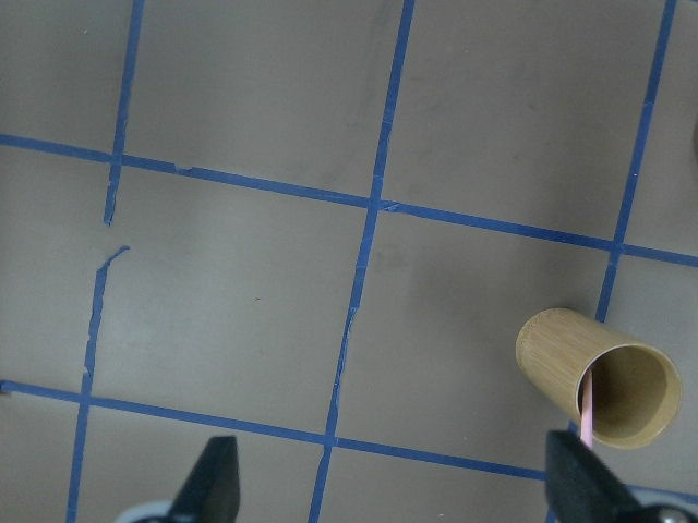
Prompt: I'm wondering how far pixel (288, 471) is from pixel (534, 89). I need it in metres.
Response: Straight line: 0.443m.

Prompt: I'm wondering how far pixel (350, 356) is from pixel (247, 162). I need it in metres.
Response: Straight line: 0.213m.

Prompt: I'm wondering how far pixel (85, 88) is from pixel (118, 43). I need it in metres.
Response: Straight line: 0.052m.

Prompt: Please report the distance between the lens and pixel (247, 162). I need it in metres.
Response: About 0.476m.

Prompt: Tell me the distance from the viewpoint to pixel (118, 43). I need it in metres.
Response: About 0.463m.

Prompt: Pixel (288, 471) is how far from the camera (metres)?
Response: Looks like 0.509m.

